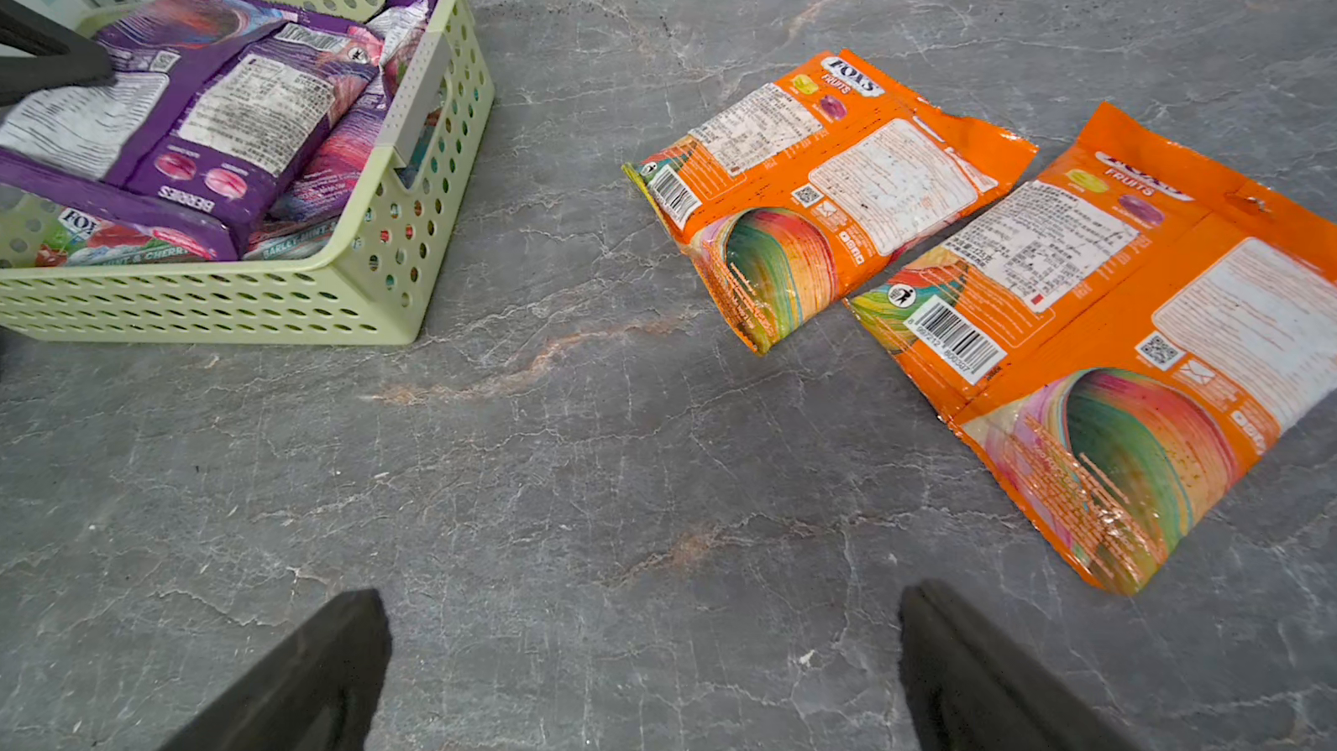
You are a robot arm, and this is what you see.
Q: Would the orange bag at (x=1131, y=325) make it through a 200mm-wide passage?
A: Yes
B: No
A: A
Q: Which is the closer of the two, the orange bag at (x=1131, y=325) or the pale yellow-green basket?
A: the orange bag
B: the pale yellow-green basket
A: A
Q: Estimate how far the orange bag at (x=1131, y=325) lies from the pale yellow-green basket at (x=95, y=308) in the physical scene.
A: 861mm
B: 501mm
C: 1480mm
A: B
